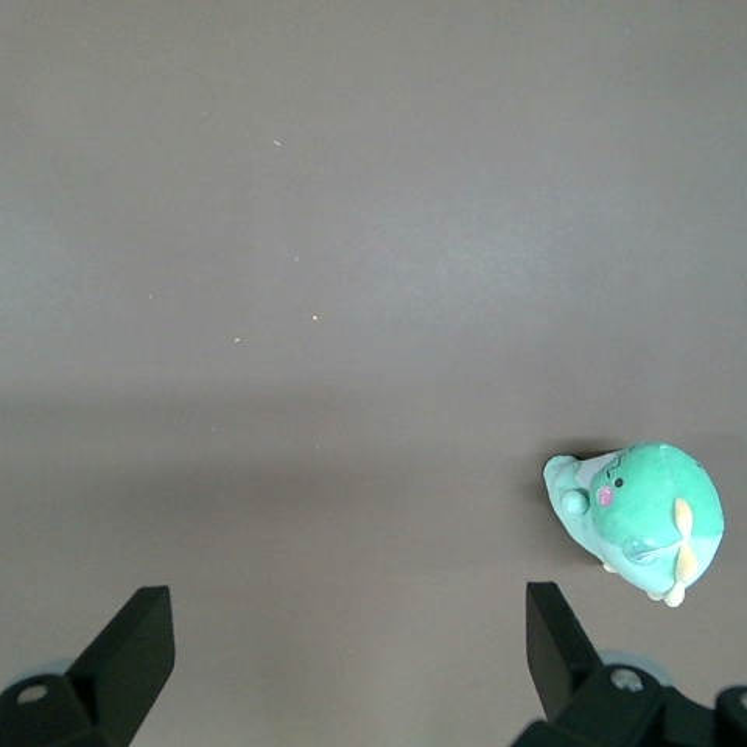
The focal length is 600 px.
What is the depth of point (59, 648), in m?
0.653
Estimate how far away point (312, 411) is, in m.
0.631
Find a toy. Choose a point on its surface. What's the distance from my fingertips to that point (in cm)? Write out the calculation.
Where the fingertips would meet: pixel (350, 595), depth ≈ 16.4 cm
Toy: pixel (640, 505), depth ≈ 47.5 cm
Ahead = object depth - fingertip depth = 47.5 - 16.4 = 31.1 cm
Right of the fingertips ≈ 20.9 cm
Down from the fingertips ≈ 4.2 cm
Total distance = √(ahead² + right² + down²) = √(31.1² + 20.9² + 4.2²) = 37.7 cm
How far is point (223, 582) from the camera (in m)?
0.648
